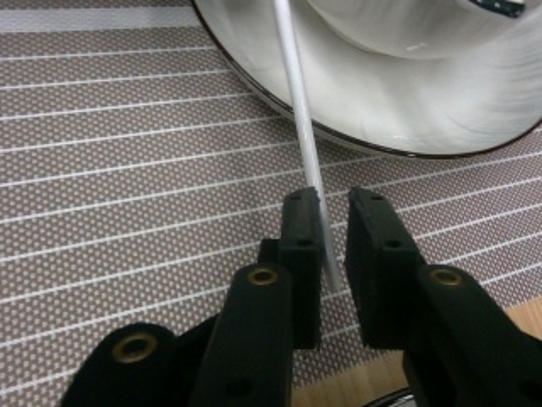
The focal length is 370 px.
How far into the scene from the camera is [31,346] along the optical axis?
0.375 feet

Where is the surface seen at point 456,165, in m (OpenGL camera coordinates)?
(0.087, 0.018, -0.166)

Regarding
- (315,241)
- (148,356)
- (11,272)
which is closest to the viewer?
(148,356)

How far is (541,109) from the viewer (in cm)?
14.5

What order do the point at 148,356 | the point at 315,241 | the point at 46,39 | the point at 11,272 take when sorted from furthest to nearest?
1. the point at 46,39
2. the point at 11,272
3. the point at 315,241
4. the point at 148,356

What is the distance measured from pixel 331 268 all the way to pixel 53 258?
0.293 ft

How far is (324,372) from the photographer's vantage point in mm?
126

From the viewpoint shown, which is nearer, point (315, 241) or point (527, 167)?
point (315, 241)

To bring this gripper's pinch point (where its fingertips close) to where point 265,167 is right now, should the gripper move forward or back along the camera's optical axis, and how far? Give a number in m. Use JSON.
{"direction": "forward", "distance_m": 0.036}

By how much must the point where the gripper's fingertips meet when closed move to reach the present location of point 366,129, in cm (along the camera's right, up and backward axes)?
(2.3, 3.7, -3.8)

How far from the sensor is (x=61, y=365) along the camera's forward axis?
4.49 inches

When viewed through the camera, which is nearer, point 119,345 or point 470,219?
point 119,345

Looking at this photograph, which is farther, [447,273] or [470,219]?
[470,219]

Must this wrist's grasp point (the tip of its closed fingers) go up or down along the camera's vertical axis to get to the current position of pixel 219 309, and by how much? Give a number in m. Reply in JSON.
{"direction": "down", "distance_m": 0.030}

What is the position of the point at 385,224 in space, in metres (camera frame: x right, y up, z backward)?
(0.026, -0.005, -0.081)

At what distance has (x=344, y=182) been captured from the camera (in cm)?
15.2

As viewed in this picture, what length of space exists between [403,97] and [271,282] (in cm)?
12.9

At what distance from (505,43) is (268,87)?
0.128m

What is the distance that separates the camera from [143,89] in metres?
0.149

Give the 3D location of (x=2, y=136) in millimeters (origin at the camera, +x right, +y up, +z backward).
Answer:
(-93, 23, -133)

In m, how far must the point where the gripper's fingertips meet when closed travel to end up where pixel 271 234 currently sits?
0.032

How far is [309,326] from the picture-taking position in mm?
75

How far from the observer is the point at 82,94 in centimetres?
14.4

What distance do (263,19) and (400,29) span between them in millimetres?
68

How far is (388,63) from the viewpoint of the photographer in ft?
0.552

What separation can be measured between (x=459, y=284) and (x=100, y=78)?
14.5cm

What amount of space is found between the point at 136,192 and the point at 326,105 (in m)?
0.082
